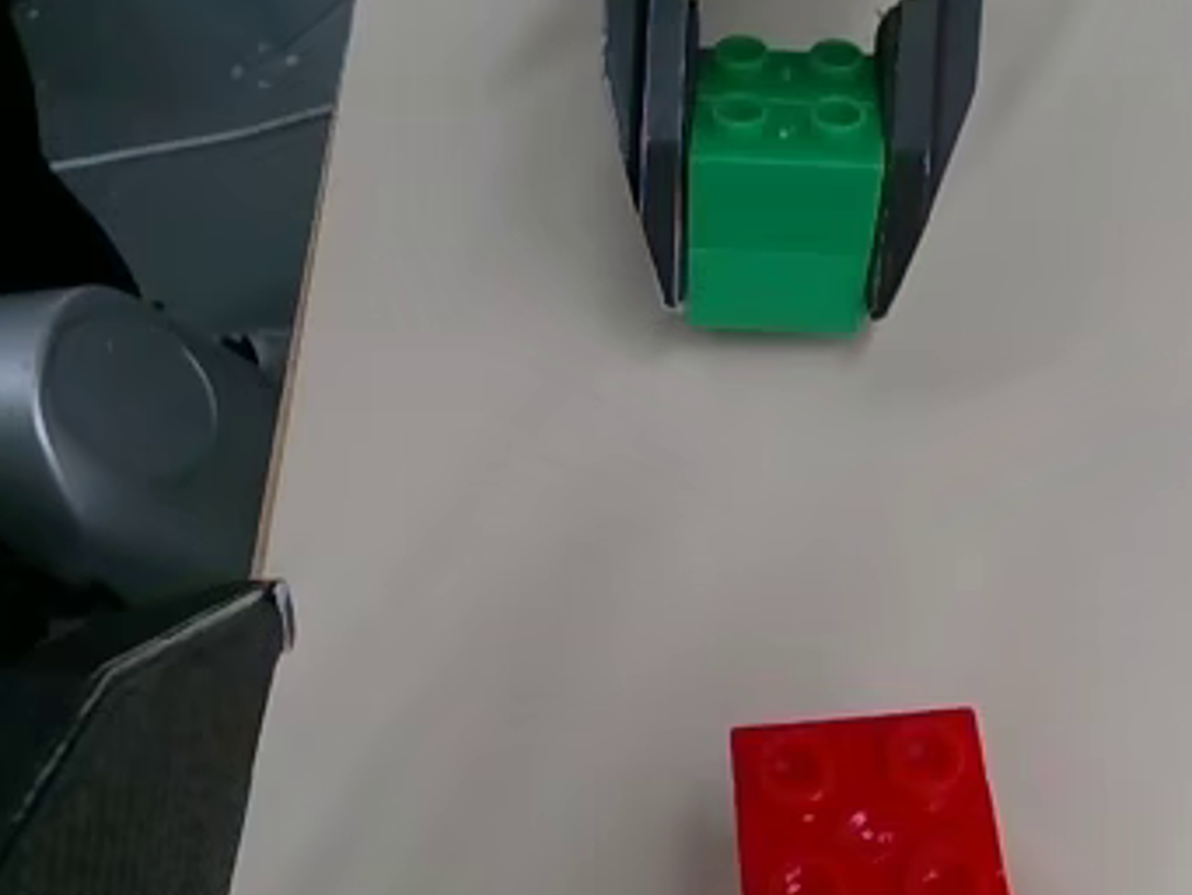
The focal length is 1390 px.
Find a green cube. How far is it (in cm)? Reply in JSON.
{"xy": [788, 124], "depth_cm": 22.3}
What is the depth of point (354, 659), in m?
0.221
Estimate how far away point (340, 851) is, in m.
0.202
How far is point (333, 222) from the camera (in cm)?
27.7
